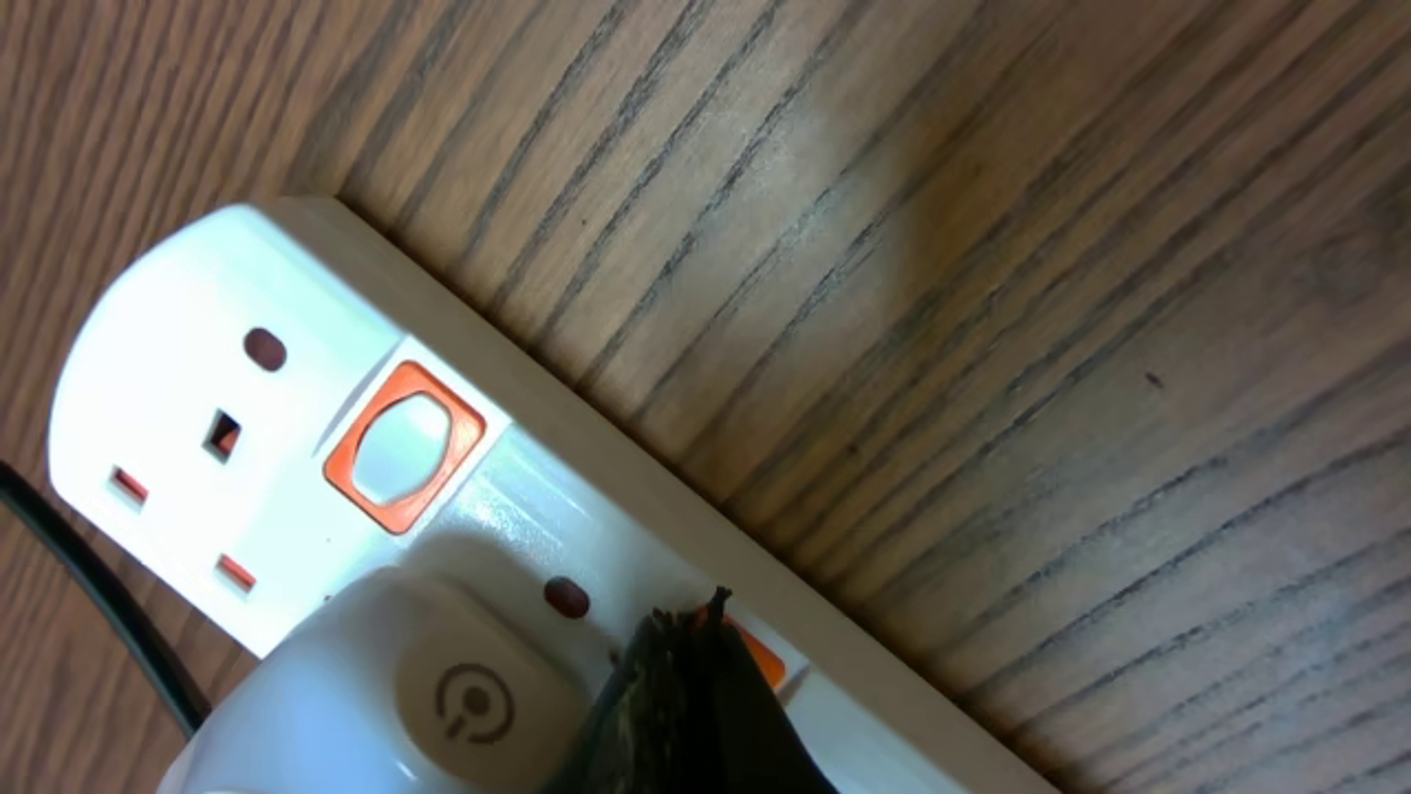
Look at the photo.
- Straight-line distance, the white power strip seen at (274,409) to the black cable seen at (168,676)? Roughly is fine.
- ~11 cm
